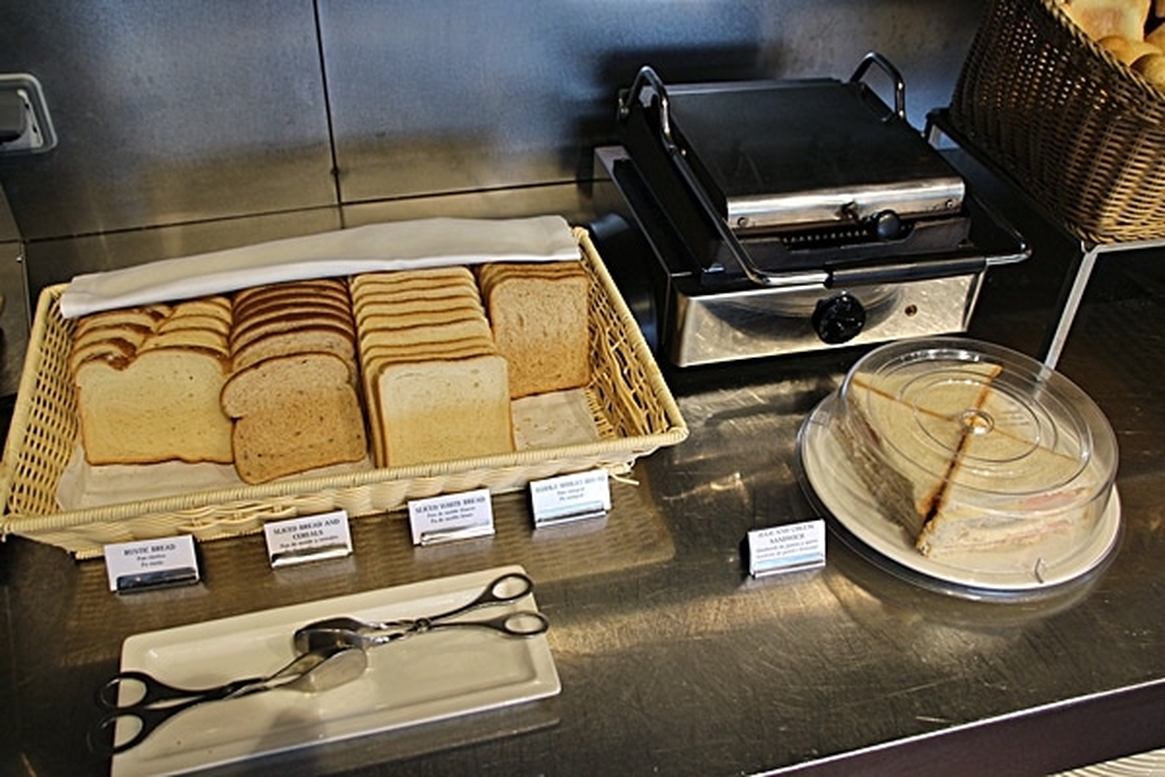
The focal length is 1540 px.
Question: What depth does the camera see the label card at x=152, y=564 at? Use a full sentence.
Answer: The label card at x=152, y=564 has a depth from the camera of 118 cm.

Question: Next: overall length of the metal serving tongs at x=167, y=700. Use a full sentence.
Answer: From one end to the other, the metal serving tongs at x=167, y=700 is roughly 20 cm.

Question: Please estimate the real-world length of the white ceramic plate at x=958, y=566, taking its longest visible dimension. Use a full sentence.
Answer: The estimate for the length of the white ceramic plate at x=958, y=566 is 24 cm.

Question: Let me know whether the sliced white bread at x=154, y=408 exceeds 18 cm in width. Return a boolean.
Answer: false

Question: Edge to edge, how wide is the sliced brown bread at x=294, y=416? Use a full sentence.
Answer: The width across the sliced brown bread at x=294, y=416 works out to 10 cm.

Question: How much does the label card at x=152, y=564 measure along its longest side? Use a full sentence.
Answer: End to end, the label card at x=152, y=564 spans about 7 cm.

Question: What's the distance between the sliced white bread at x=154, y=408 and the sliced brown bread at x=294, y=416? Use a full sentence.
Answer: The distance from the sliced white bread at x=154, y=408 to the sliced brown bread at x=294, y=416 is 11 cm.

